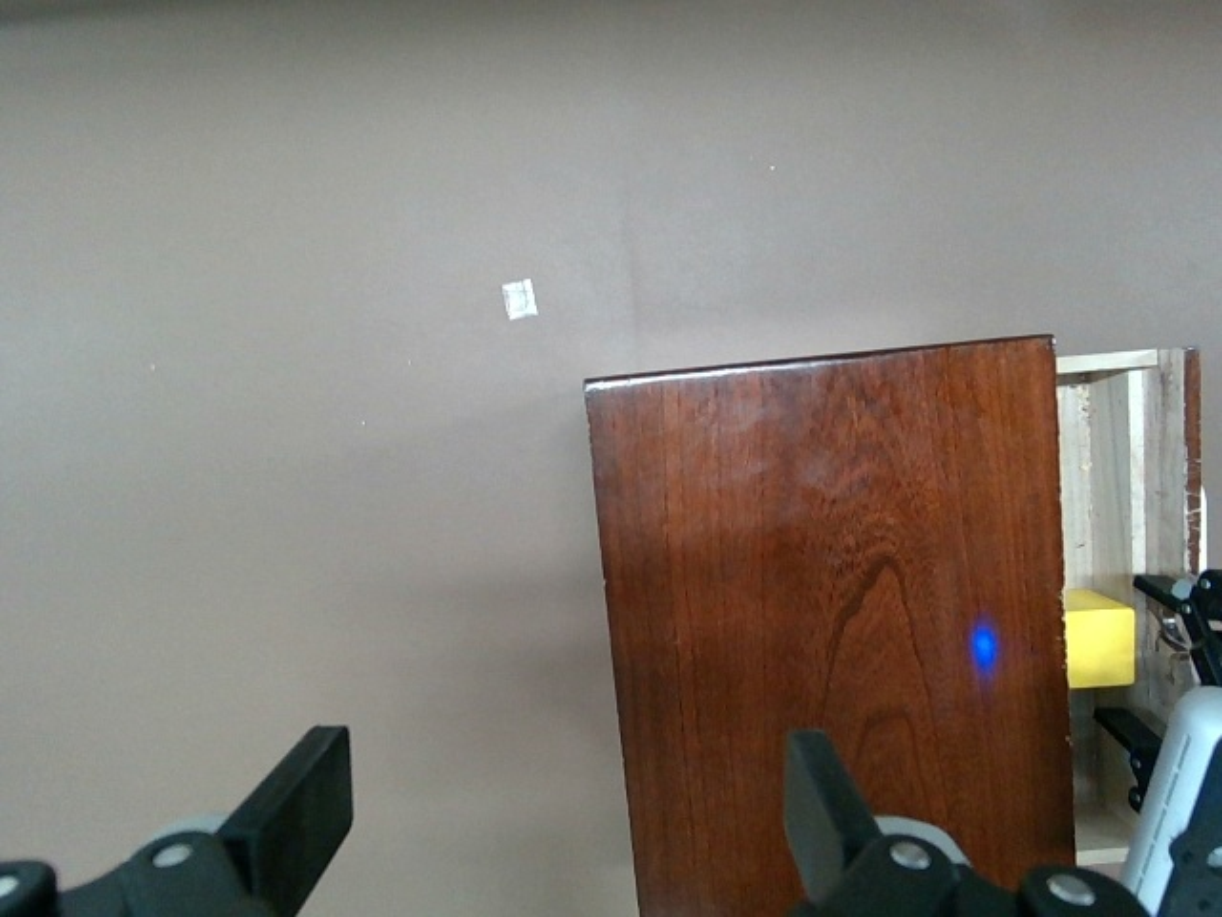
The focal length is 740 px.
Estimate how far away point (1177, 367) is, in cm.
42.5
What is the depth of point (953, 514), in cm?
40.8
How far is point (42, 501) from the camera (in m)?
0.63
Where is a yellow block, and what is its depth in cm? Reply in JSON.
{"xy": [1100, 625], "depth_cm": 45.4}
